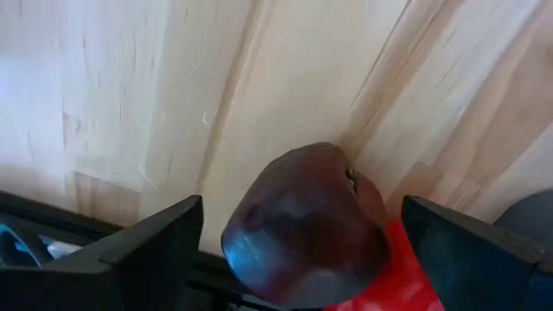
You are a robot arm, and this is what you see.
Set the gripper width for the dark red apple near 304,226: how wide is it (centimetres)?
approx. 7.1 centimeters
